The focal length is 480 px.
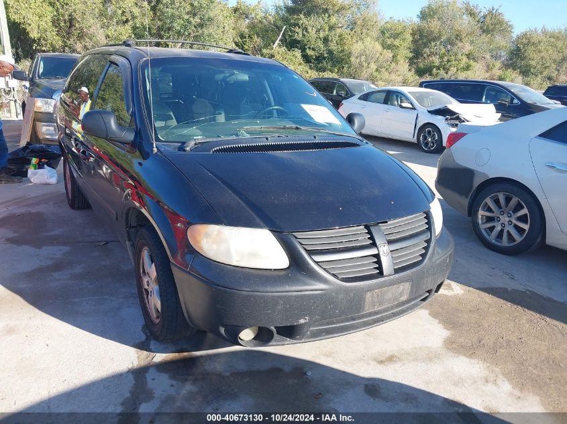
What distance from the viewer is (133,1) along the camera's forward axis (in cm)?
2144

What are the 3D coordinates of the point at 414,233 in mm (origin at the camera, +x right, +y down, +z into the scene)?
(757, 124, 2785)

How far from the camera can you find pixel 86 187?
444 cm

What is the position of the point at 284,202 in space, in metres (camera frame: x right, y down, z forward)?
(0.01, -0.05, 2.58)

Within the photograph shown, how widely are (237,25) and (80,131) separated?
29491 millimetres

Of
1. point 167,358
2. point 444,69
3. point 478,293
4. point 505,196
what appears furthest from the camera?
point 444,69

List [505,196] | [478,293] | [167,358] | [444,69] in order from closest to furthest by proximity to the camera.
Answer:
[167,358], [478,293], [505,196], [444,69]

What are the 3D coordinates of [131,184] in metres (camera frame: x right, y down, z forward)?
(-0.97, -0.18, 3.09)

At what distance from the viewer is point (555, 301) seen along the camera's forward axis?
154 inches

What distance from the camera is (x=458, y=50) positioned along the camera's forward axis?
3494 centimetres

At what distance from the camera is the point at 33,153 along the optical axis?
7457 millimetres

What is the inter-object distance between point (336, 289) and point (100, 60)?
332 centimetres

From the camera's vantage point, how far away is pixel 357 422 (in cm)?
244

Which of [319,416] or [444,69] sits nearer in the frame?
[319,416]

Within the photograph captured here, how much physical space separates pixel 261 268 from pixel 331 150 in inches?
46.9

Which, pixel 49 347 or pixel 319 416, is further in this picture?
pixel 49 347

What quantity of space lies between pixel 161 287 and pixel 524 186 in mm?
3507

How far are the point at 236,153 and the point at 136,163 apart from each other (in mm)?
647

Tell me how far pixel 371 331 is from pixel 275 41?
97.1 feet

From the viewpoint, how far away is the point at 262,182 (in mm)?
2713

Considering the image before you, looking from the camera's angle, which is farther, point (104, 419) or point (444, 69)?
point (444, 69)

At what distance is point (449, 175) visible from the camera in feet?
16.8

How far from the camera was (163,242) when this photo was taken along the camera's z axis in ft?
8.73
